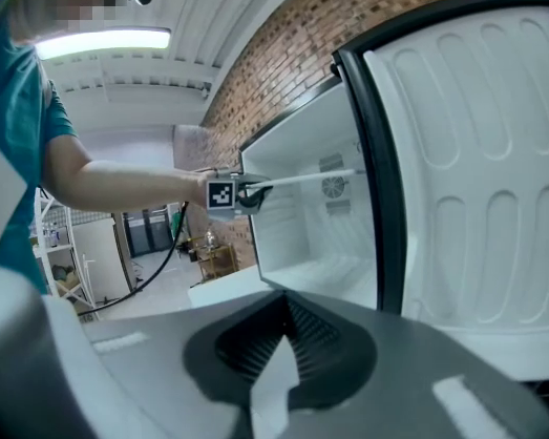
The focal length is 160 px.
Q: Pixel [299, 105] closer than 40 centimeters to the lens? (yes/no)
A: yes
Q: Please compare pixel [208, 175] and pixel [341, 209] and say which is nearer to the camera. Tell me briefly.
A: Pretty sure it's pixel [208, 175].
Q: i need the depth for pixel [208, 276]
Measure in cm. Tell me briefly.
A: Around 200.6 centimeters.
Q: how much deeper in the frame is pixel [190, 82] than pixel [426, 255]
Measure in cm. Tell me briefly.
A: It's 149.2 centimeters farther away.
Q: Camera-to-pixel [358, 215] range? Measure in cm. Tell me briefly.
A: Pixel [358, 215] sits about 41.6 centimeters away.
